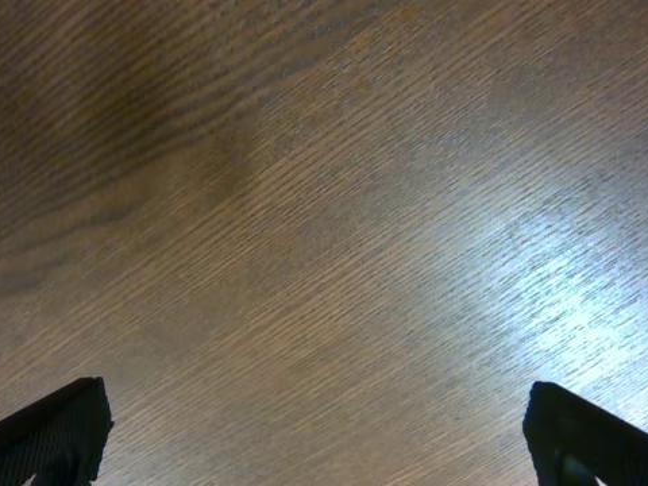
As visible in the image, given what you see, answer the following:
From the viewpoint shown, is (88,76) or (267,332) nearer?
(88,76)

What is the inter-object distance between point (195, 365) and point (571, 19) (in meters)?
0.21

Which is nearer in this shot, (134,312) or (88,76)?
(88,76)

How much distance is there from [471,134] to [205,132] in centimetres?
10.7

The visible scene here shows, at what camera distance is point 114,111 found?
169mm

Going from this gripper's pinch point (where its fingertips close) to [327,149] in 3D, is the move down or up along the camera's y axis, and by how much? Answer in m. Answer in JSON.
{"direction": "up", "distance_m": 0.072}

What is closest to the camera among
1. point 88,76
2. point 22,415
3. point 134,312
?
point 22,415

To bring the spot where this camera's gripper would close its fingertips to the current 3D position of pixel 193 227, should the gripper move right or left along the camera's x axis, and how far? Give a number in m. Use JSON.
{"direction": "left", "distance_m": 0.052}

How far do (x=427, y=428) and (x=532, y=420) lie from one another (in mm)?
134

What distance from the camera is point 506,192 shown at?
18.6cm

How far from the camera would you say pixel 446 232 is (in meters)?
0.19

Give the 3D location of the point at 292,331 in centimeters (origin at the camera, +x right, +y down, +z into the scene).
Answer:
(-1.4, 4.0, 19.8)

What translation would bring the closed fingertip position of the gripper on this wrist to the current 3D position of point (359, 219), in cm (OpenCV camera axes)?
(1.8, -4.4, 9.1)

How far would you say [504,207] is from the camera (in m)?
0.19

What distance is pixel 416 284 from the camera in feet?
0.64

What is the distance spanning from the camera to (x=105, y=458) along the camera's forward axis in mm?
212

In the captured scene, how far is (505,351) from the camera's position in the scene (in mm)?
206

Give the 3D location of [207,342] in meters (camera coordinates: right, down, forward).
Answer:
(-0.053, 0.045, 0.197)

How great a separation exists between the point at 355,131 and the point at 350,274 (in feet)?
0.20

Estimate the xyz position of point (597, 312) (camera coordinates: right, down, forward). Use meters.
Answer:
(0.126, 0.032, 0.203)

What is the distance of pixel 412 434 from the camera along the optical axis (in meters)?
0.22

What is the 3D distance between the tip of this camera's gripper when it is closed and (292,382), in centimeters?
11.5

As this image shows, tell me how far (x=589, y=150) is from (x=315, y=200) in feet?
0.38

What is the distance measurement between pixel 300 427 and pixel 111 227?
12.7cm

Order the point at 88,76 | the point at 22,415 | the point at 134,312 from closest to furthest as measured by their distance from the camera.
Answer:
the point at 22,415, the point at 88,76, the point at 134,312

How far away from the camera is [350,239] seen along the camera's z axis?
0.617 feet

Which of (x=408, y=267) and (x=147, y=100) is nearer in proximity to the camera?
(x=147, y=100)
